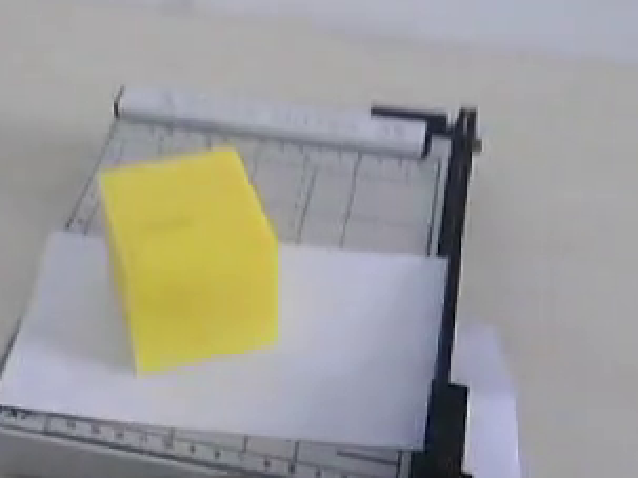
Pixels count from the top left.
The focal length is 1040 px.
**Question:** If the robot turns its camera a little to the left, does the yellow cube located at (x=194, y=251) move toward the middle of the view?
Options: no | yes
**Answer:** yes

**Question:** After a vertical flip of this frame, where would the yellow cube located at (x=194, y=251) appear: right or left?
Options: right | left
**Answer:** left

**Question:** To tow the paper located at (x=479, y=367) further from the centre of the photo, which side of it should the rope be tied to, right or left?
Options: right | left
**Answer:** right

